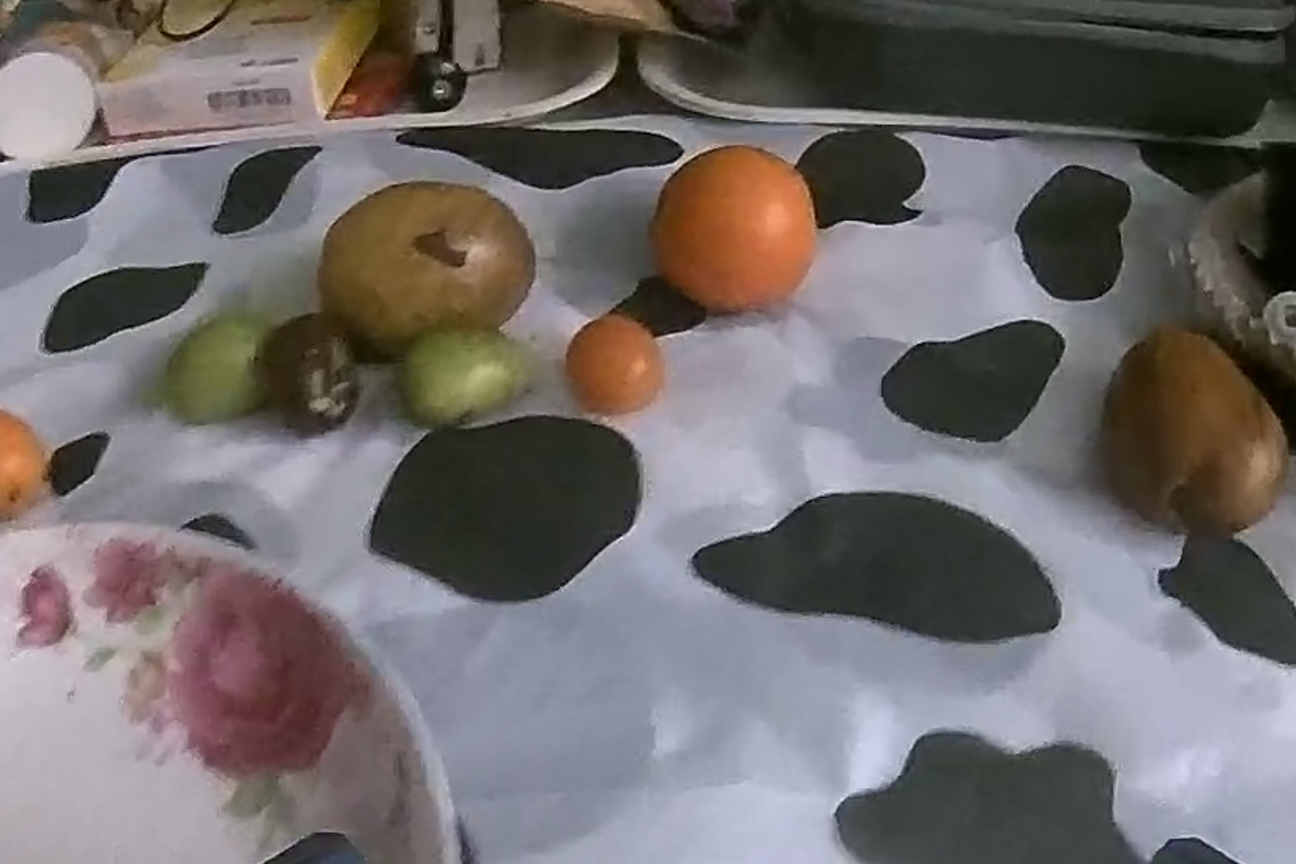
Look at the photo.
**Question:** Depth-wise, the white plate at (x=33, y=727) or the big brown-yellow fruit at (x=420, y=257): which comes first?
**Answer:** The white plate

**Question:** Quick one: is the small orange fruit at (x=735, y=229) under 7 centimeters wide? Write 1 for yes and 0 for no.
**Answer:** 1

**Question:** distance camera the small orange fruit at (x=735, y=229)
(in centimetres)
**Answer:** Approx. 33.8 centimeters

